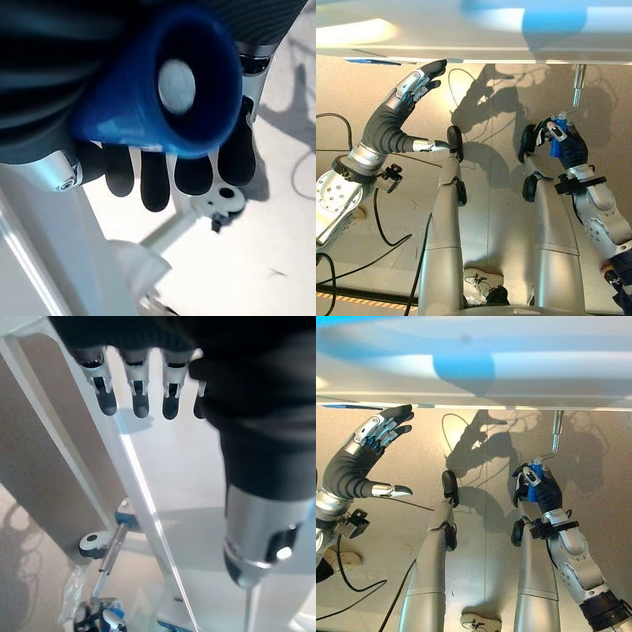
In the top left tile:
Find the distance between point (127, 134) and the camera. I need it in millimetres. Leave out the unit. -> 63
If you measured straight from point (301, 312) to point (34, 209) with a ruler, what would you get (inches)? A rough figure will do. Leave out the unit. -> 30
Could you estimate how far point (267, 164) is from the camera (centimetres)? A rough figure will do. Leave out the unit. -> 56
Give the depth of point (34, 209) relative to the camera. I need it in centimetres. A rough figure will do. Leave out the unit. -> 19
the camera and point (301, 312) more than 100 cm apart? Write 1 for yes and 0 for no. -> 0
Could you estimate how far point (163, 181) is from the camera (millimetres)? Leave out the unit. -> 119
